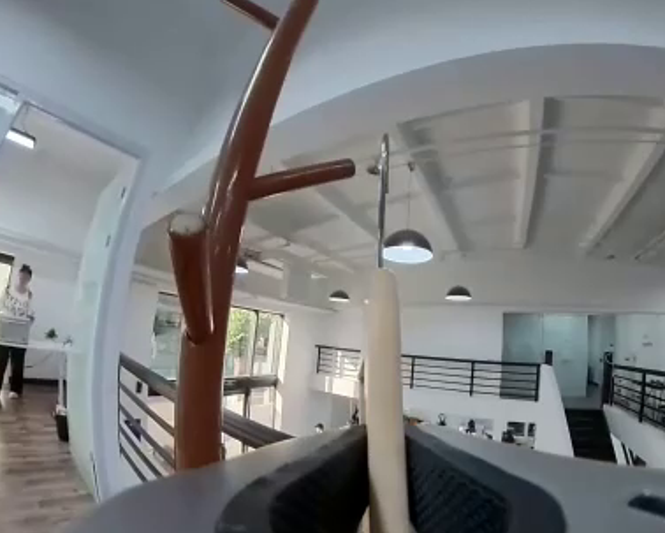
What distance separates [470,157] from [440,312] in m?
3.642

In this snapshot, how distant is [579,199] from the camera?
119.54 inches

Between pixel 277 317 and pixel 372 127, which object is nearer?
pixel 372 127

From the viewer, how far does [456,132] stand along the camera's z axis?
2760 millimetres

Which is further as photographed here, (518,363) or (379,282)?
(518,363)

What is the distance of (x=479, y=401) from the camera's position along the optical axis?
441.4 centimetres

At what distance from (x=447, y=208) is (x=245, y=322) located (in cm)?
502.8

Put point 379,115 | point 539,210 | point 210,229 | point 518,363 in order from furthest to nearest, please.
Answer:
point 518,363
point 539,210
point 379,115
point 210,229

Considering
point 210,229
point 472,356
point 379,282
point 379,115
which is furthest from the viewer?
point 472,356

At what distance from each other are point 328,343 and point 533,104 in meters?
6.630

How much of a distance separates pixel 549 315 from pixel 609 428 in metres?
2.647

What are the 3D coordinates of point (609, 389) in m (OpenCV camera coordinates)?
(5.493, 2.383, 3.214)

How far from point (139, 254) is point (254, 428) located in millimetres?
4321

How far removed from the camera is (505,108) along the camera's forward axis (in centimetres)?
225.6

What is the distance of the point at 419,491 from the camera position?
0.072m

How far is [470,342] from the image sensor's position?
504.0 cm

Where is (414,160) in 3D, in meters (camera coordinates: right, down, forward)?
(0.918, -1.254, 2.925)

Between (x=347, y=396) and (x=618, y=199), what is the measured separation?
22.937ft

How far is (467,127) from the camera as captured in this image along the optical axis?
2.660m

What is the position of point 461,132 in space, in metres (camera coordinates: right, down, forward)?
(1.452, -1.615, 2.745)

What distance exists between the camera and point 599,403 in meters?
3.339

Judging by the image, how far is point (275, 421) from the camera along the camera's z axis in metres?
6.110

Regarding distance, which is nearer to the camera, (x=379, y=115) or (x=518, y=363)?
(x=379, y=115)
